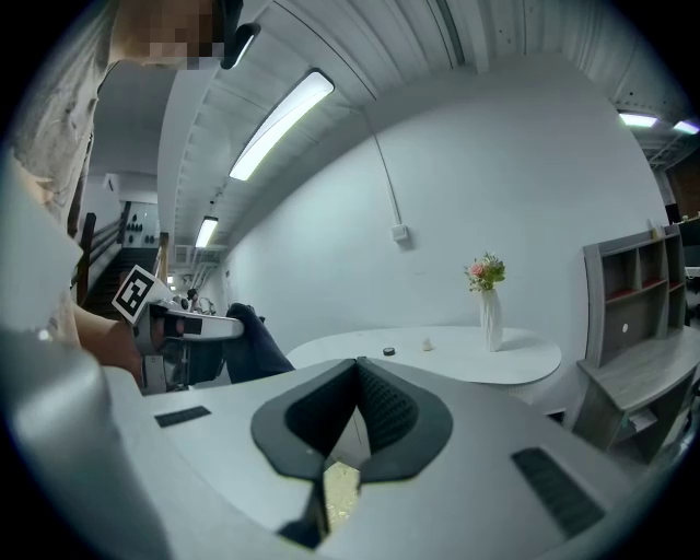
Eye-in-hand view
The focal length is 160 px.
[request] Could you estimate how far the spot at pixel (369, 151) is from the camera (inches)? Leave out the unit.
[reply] 42
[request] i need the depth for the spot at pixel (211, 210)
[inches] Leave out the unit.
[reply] 79
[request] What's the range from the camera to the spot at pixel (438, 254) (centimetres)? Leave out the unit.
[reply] 87
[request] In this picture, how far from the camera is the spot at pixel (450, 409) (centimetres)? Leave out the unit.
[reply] 5
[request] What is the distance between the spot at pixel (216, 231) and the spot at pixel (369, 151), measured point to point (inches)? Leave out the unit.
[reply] 129
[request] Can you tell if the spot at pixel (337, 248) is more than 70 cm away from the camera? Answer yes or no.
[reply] yes
